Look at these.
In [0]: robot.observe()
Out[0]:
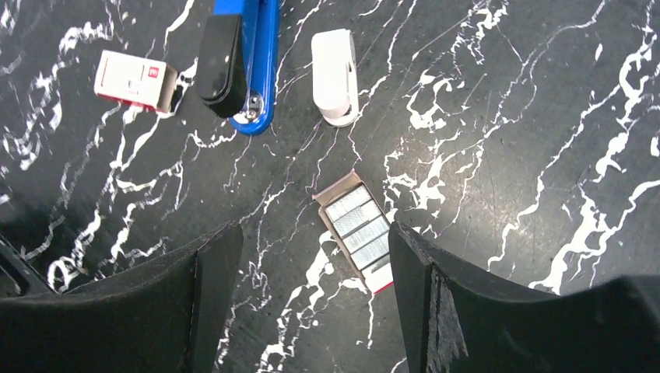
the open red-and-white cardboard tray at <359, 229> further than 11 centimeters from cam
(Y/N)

Y

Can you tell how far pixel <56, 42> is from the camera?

32.7 centimeters

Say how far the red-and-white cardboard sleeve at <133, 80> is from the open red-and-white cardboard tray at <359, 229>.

22.8 centimeters

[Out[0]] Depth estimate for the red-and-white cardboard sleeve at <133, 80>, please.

28.4 centimeters

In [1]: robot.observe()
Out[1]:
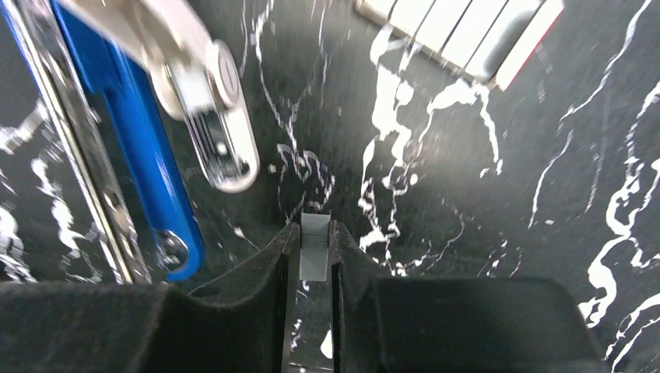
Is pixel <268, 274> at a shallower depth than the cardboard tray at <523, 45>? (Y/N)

Y

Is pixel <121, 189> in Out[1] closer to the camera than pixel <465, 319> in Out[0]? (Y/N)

N

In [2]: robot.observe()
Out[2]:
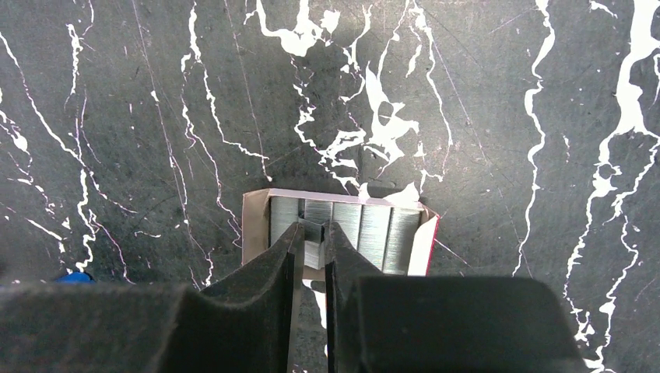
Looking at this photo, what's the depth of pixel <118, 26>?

13.2 centimeters

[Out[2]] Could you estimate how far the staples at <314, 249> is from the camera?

15.6 centimeters

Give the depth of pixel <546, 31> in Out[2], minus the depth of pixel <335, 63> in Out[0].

-9.5 centimeters

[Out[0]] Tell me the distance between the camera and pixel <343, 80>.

21.8 centimeters

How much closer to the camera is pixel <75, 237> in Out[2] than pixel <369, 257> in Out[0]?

6.8 centimeters

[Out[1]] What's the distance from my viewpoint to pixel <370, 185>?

17.4 centimeters

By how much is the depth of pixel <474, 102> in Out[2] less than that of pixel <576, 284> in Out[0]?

7.9 centimeters

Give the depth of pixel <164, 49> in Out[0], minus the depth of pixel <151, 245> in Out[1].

13.2 centimeters

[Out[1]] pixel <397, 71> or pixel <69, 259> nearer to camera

pixel <397, 71>

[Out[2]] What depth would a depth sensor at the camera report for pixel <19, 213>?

16.4 centimeters

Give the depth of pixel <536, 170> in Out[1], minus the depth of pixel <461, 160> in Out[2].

2.4 centimeters

